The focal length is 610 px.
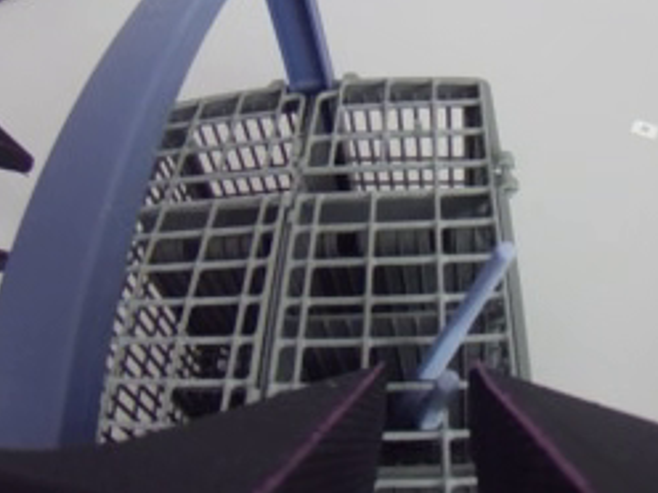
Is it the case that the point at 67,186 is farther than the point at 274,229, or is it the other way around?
the point at 274,229

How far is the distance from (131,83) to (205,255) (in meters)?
0.105

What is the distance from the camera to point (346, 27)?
1.673ft

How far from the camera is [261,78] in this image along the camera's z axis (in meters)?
0.481

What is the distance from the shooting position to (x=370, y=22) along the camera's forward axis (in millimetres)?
510

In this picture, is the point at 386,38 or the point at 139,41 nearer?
the point at 139,41

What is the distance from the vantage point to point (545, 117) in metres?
0.392

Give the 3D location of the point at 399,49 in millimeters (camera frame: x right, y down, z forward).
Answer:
(55, -162, 475)

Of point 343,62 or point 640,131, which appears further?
point 343,62

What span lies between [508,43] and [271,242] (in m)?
0.345

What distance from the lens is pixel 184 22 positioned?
11.3 cm

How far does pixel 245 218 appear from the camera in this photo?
216 mm

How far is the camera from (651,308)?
285 mm

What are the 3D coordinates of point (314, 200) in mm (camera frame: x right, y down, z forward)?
(-5, -16, 209)

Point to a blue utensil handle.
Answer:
[473, 306]

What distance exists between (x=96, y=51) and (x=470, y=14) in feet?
1.243

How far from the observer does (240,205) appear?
8.52 inches

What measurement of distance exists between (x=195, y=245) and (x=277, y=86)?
0.081 meters
